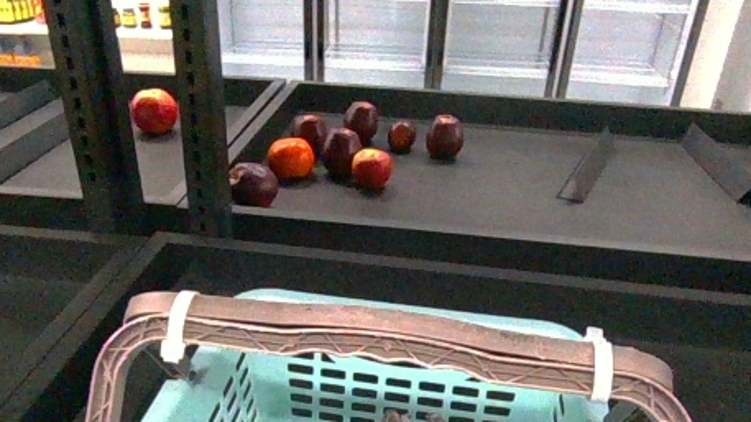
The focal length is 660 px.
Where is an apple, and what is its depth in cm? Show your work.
Position in the image: (372, 166)
Edge pixels: (372, 148), (372, 189)
Span in pixels = 189 - 148 = 41 px
Physical span ~ 7.7 cm
Depth = focal length * physical span / span in pixels = 660 * 7.7 / 41 = 124.0 cm
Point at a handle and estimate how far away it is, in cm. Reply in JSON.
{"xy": [492, 355], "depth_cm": 30.3}
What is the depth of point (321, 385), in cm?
52.8
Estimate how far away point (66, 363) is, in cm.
66.0
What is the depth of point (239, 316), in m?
0.318
